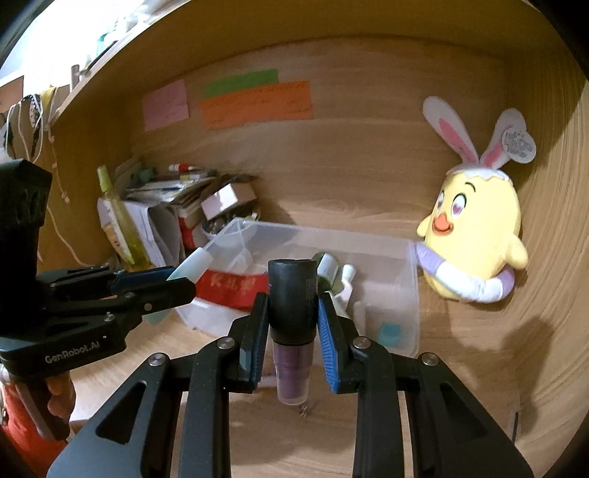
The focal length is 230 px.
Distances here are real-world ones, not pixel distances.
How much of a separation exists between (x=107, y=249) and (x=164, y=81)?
409 mm

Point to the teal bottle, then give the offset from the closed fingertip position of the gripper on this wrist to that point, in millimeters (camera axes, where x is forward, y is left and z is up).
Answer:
(191, 266), offset (26, 73, 20)

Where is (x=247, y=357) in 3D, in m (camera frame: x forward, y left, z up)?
(0.072, 0.015, -0.040)

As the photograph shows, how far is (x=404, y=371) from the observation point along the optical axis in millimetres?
65

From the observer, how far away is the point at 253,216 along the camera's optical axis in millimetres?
383

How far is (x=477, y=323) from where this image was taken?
0.700ft

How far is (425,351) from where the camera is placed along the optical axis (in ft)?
0.68

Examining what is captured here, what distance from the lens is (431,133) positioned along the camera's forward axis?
0.858 ft

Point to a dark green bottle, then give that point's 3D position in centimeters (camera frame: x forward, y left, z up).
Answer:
(325, 270), at (28.0, -4.4, -3.2)

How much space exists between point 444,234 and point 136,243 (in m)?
0.50

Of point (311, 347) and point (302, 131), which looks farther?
point (302, 131)

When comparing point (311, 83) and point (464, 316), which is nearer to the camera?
point (464, 316)

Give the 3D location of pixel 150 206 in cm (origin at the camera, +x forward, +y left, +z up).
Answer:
(30.8, 22.1, 6.0)

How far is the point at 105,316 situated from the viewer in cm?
8.0

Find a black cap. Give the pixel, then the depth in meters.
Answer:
(292, 293), 0.109 meters

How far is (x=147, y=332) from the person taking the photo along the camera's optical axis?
0.861 feet

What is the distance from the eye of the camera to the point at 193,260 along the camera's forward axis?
0.16 meters

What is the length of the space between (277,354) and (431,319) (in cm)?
22.9

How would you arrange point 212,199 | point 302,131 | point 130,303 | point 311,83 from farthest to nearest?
1. point 212,199
2. point 302,131
3. point 311,83
4. point 130,303
